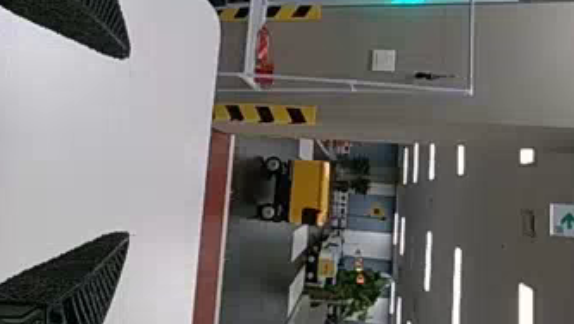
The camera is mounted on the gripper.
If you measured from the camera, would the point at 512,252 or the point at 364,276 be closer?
the point at 512,252
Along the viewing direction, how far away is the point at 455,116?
201 cm
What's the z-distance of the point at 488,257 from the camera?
479 cm
